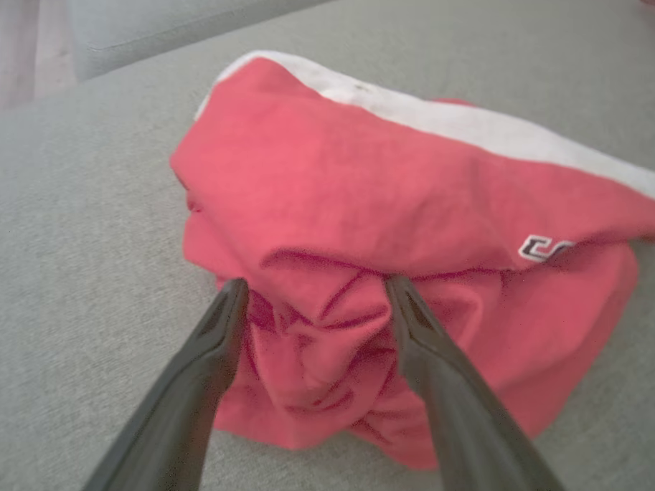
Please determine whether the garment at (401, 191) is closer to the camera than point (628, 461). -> Yes.
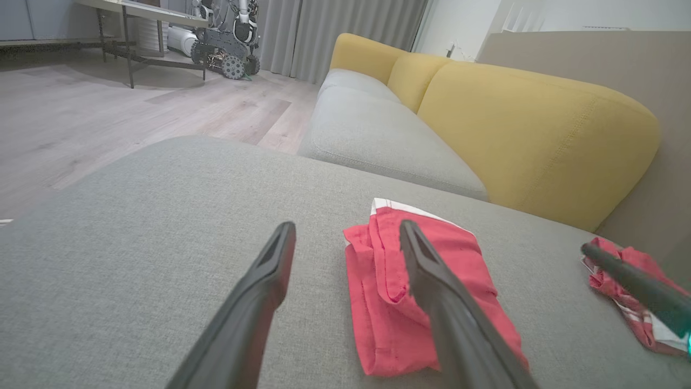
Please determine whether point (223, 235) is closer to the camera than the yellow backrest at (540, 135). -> Yes.
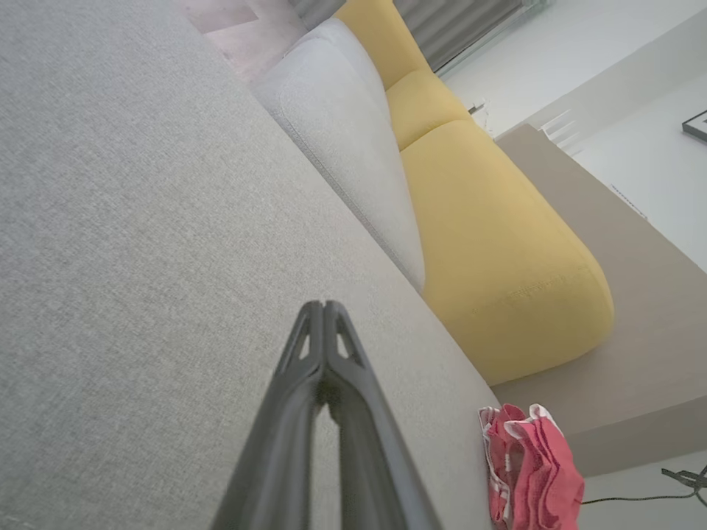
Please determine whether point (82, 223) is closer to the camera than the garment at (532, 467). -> Yes.
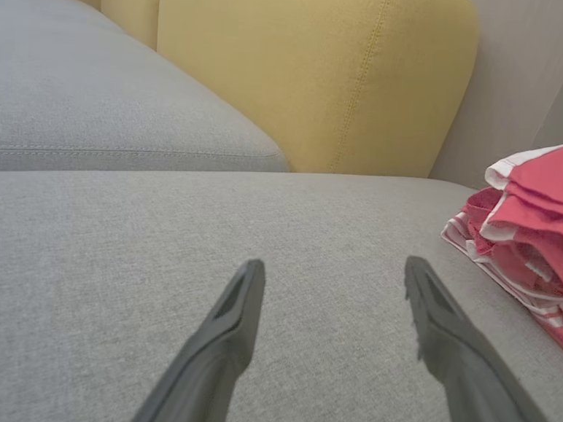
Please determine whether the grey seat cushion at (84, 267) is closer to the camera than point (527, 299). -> Yes.
